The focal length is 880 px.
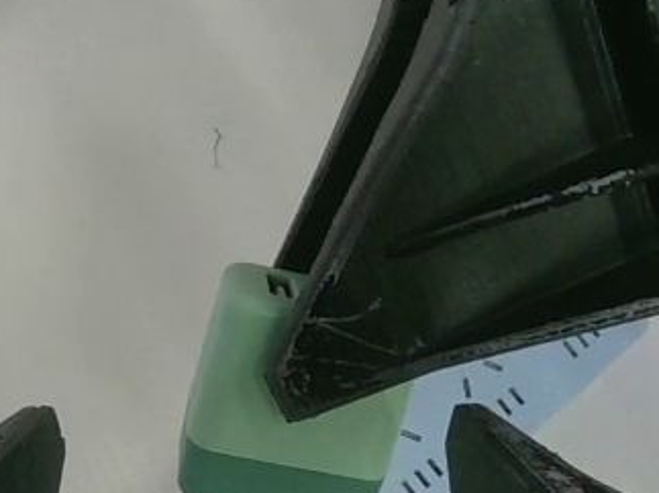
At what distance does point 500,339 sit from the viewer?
0.511 ft

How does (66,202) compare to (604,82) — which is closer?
(604,82)

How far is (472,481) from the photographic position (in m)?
0.130

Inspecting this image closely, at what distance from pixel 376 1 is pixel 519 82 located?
0.837ft

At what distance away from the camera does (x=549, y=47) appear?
14.5 centimetres

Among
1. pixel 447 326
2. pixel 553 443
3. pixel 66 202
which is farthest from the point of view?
pixel 553 443

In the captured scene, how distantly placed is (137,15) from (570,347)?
218mm

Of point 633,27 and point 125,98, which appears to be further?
point 125,98

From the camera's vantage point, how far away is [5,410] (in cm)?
31.3

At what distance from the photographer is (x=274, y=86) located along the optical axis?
36.8 centimetres

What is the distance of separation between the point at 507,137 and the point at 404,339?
3.9 cm

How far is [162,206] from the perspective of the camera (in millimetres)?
345

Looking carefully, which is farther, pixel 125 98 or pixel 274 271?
pixel 125 98

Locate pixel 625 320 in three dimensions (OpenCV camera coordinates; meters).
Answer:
(0.049, 0.013, 0.151)

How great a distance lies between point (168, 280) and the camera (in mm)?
339

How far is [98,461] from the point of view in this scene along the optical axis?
1.038ft

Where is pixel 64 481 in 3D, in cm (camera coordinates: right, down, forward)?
(-9.7, 8.6, 31.2)

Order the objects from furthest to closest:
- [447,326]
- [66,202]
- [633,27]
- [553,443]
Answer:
[553,443]
[66,202]
[447,326]
[633,27]

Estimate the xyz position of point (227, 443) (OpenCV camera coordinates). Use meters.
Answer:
(-0.020, 0.038, 0.166)

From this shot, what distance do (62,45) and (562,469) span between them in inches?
11.63

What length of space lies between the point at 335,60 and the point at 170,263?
0.112 metres

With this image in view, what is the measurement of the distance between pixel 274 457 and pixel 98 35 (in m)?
0.240

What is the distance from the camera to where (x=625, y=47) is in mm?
142
